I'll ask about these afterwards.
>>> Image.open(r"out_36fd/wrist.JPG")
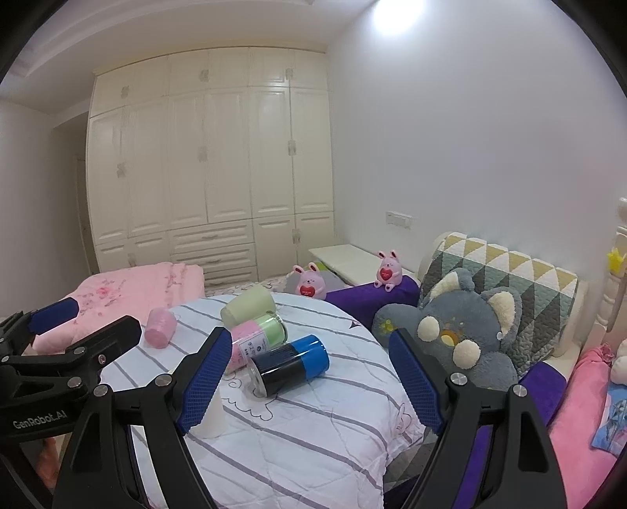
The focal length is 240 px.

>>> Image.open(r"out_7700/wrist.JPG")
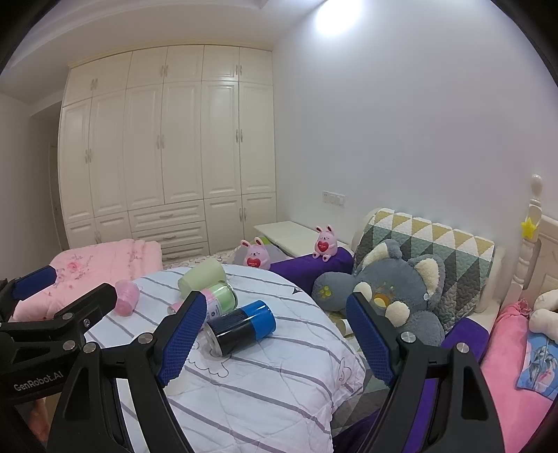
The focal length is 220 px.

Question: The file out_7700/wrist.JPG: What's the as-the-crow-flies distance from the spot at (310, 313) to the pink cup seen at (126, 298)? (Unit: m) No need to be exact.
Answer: 0.4 m.

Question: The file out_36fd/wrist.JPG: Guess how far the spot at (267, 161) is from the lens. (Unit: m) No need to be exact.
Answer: 2.0 m.

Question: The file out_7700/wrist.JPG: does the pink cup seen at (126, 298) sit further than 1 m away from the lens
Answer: No.

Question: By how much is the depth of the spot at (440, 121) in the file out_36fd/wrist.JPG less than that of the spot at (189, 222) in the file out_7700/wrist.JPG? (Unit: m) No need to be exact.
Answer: 1.1 m.

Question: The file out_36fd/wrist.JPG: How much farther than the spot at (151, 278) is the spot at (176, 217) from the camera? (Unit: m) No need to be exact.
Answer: 0.6 m.

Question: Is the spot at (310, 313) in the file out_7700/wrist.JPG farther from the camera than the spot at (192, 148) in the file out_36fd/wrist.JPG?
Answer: No.

